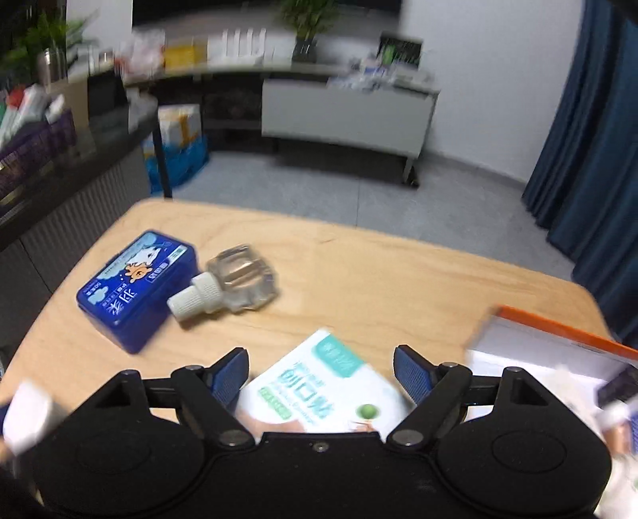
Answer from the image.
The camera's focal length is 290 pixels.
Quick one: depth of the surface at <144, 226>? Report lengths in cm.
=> 25.9cm.
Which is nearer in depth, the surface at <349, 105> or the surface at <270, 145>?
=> The surface at <349, 105>.
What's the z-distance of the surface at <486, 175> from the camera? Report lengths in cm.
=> 140.1cm.
